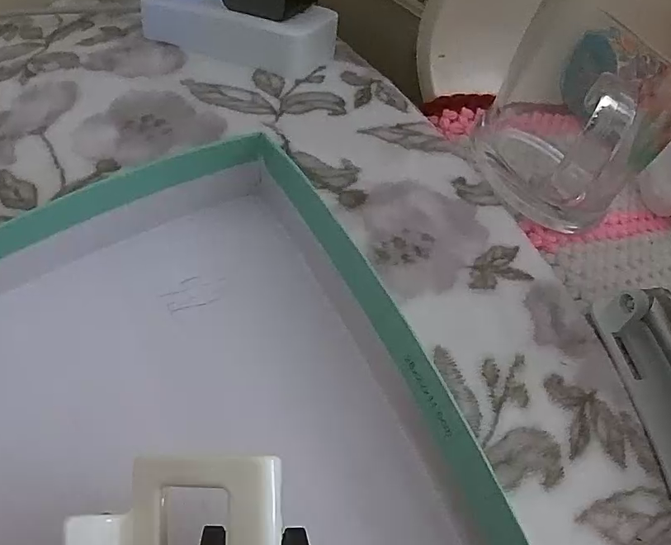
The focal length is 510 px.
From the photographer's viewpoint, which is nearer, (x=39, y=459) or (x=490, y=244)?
(x=39, y=459)

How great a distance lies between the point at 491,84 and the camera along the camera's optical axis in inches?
11.62

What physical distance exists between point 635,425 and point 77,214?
9.21 inches

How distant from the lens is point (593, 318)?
0.210 meters

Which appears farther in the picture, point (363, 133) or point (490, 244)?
point (363, 133)

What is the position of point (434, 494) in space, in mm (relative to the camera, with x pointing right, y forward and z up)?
(33, 148, -68)

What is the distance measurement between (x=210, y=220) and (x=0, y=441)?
118 mm

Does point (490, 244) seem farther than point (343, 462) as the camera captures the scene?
Yes

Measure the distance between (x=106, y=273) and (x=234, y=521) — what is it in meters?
0.123

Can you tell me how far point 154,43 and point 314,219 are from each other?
0.204 meters

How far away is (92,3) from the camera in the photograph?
0.337 meters

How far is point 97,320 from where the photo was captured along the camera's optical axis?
171mm

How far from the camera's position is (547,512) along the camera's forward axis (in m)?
0.152

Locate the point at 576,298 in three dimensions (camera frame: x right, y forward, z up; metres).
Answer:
(0.113, 0.221, -0.006)

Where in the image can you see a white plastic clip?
(190, 537)

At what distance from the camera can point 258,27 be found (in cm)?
26.1

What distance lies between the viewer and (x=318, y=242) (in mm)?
184

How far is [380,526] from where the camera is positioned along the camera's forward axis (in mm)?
141
